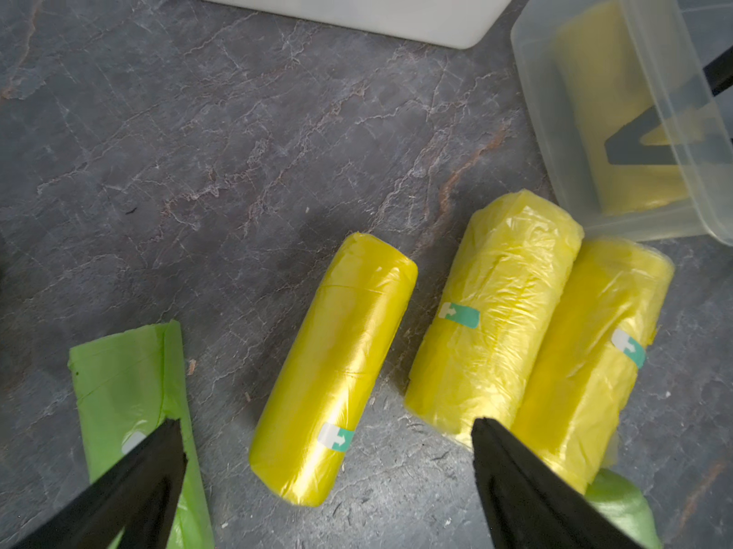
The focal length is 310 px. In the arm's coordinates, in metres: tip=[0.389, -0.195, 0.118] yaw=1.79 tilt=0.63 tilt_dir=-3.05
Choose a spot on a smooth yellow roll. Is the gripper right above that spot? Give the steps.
Smooth yellow roll: at (602, 328)
Going straight down, the gripper lands at: (312, 394)
Error right in the picture ≈ 0.165 m
Error up in the picture ≈ 0.029 m
Picture right, in the arm's axes = (cos(yaw), sin(yaw)) = (cos(1.79), sin(1.79)) = (-0.217, 0.976)
Picture up, in the arm's axes = (-sin(yaw), cos(yaw)) = (-0.976, -0.217)
Move = error right × picture right + error up × picture up = 0.165 × (-0.217, 0.976) + 0.029 × (-0.976, -0.217) = (-0.064, 0.155) m
Goal = tip + move = (0.389, -0.195) + (-0.064, 0.155) = (0.325, -0.040) m
Length of the move = √((-0.064)² + 0.155²) = 0.168 m
Lined up (within 0.02 m)? 0.168 ≥ 0.02, so no
